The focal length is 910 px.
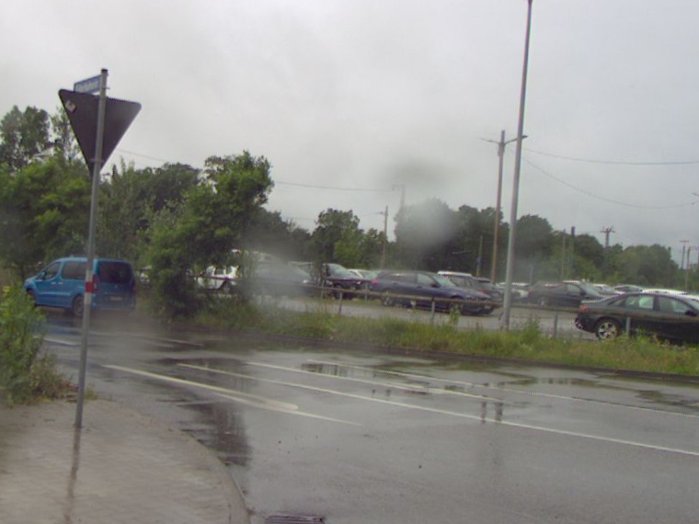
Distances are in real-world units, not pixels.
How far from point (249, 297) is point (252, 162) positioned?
3948 mm

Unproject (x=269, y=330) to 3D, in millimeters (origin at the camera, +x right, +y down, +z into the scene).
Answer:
(-2197, 1781, 24845)

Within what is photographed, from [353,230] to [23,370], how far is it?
65.2m

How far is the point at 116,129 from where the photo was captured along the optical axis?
8.37 metres

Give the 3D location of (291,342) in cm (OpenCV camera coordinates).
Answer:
(-158, 207, 2462)

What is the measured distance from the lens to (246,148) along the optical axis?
26.4 meters

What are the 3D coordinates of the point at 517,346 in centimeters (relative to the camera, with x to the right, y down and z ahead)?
(375, 192, 2250)

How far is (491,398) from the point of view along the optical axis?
13.7 meters

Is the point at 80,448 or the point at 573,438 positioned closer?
the point at 80,448

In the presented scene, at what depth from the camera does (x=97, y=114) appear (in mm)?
8254

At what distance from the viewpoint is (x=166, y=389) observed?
11.7 meters

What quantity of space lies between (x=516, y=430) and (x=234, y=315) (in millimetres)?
16063

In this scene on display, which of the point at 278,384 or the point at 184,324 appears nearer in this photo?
the point at 278,384

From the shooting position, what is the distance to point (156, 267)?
2693 cm

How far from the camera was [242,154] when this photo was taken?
86.5ft

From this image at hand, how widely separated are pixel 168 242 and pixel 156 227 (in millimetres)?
627

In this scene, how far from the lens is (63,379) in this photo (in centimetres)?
1060

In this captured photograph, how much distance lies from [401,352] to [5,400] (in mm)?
14960

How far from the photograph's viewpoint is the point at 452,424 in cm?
1072

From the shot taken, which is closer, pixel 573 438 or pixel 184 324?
pixel 573 438

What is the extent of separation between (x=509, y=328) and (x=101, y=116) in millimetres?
17460

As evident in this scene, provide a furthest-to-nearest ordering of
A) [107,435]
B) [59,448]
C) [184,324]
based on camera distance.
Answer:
[184,324] > [107,435] > [59,448]

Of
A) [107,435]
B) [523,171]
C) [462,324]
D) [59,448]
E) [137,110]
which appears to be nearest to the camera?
[59,448]
